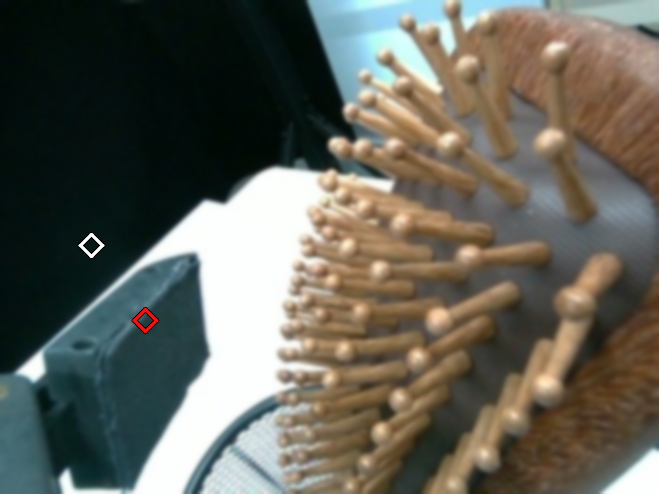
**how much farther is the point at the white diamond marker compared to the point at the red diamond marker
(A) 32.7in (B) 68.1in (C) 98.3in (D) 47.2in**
D

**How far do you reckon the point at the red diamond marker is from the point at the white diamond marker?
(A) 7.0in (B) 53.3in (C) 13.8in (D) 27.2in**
B

